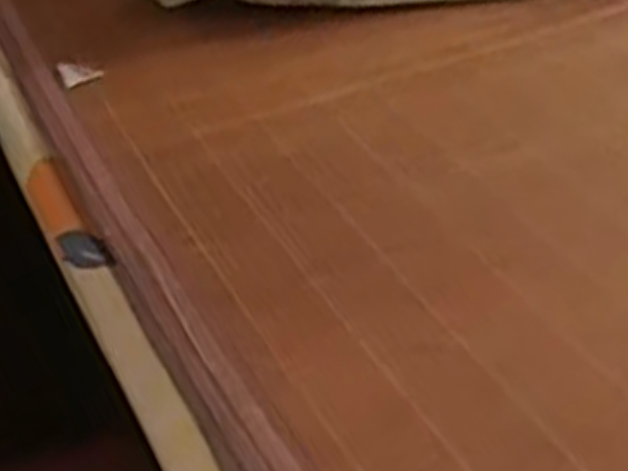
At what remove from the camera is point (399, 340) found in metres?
0.697

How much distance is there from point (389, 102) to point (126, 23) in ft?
0.840

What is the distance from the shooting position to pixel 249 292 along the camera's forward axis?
0.736m

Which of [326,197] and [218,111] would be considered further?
[218,111]

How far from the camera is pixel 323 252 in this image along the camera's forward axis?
2.535ft

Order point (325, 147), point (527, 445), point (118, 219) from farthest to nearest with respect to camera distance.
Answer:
point (325, 147), point (118, 219), point (527, 445)

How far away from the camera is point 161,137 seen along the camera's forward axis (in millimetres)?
898

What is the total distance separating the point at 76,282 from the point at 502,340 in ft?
0.957

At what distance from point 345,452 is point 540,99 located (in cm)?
37.5

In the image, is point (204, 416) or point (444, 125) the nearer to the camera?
point (204, 416)

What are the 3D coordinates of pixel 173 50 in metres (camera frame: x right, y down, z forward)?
(-0.118, -0.155, 0.996)

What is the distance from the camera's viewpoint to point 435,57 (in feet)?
3.222

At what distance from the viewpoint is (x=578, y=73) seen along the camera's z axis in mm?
928

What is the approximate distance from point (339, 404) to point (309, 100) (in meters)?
0.348

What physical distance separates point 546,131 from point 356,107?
155 mm

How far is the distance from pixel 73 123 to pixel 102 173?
0.239 ft

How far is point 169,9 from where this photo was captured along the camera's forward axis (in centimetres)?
103.6

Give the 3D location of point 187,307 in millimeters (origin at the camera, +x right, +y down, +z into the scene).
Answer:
(-79, 45, 747)

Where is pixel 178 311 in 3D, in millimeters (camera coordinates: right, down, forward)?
(-85, 47, 750)

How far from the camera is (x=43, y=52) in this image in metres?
1.028

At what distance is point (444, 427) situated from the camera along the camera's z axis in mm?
646

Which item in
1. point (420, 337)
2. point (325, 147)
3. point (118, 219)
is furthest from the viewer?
point (325, 147)
